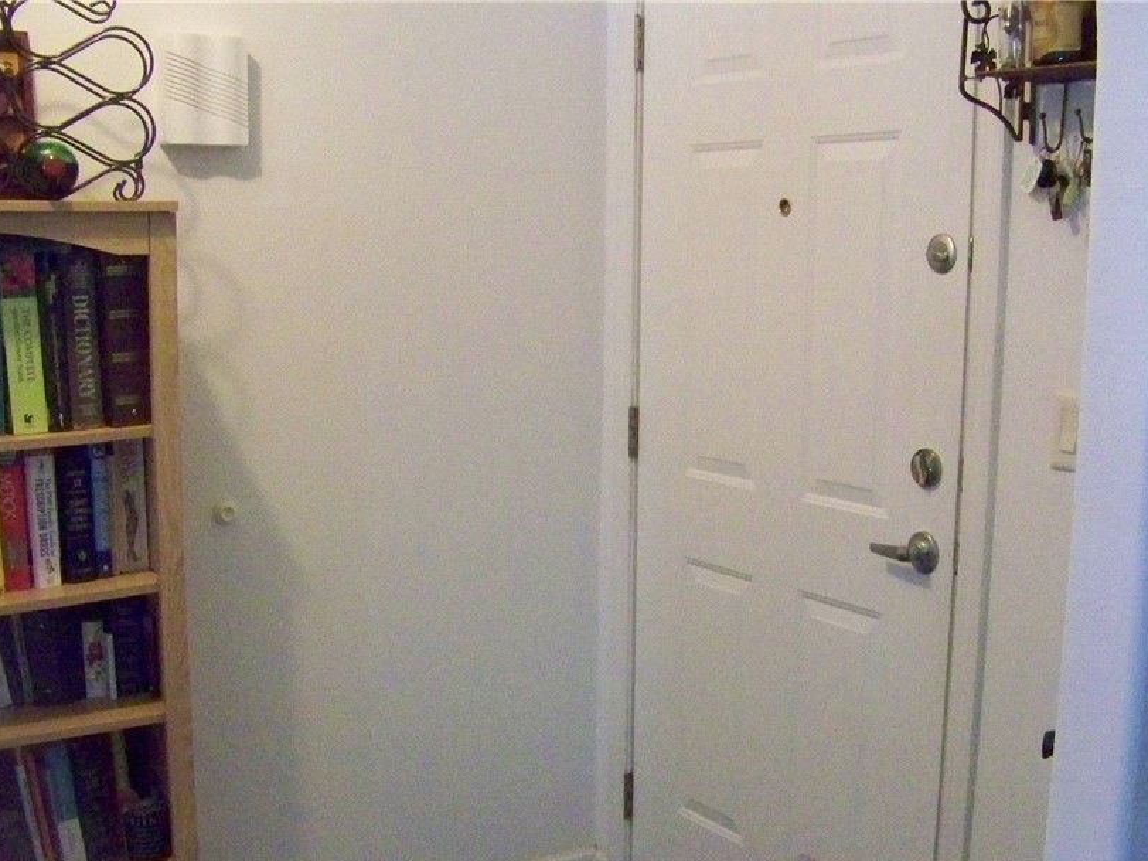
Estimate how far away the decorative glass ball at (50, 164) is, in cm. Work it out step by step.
Opposite edges: (50, 137), (50, 199)
Physical span ~ 9.8 cm
Span in the image = 199 - 137 = 62 px
Focal length ~ 1510 px
Depth = focal length * physical span / span in the image = 1510 * 9.8 / 62 = 238.7 cm
